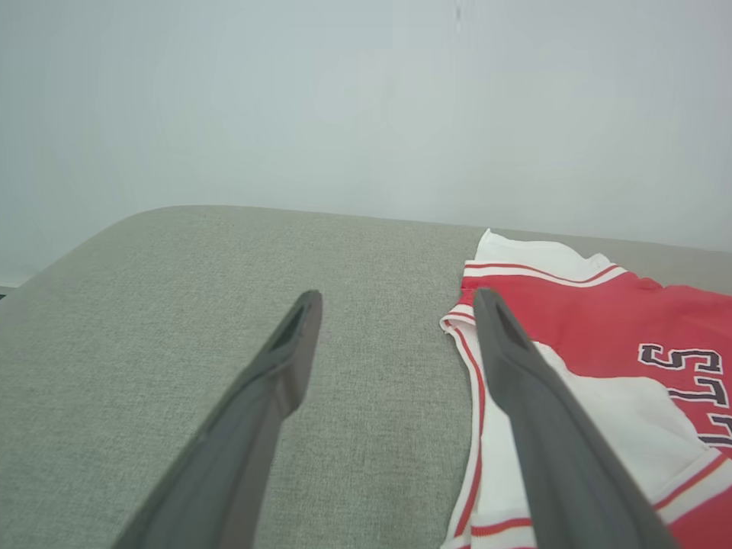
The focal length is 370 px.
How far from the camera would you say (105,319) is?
288mm

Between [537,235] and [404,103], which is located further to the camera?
[404,103]

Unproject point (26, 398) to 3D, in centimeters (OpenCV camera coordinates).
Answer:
(-20.9, 7.6, 22.8)

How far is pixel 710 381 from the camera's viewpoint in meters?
0.235

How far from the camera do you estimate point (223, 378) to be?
0.781 ft

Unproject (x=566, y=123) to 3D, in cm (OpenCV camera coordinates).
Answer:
(31.2, -23.7, 55.8)

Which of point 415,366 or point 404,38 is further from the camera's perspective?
point 404,38

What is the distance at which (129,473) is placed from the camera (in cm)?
19.0

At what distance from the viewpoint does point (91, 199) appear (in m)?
0.670

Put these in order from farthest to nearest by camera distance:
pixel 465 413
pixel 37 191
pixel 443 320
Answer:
pixel 37 191
pixel 443 320
pixel 465 413

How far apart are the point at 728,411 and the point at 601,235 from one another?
49.2 cm

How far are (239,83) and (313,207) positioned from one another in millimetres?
213

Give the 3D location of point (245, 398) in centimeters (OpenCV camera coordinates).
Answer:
(-2.4, 2.5, 7.5)

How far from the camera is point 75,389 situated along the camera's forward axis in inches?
9.20

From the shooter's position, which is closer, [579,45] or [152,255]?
[152,255]

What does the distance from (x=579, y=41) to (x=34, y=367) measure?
2.317ft

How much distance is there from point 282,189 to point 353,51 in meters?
0.238

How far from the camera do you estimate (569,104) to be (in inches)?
21.50

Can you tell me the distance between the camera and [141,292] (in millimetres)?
317

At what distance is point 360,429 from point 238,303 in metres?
0.149

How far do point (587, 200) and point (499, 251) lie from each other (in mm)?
341

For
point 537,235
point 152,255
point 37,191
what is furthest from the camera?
point 37,191

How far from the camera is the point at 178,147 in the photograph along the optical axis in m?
0.618
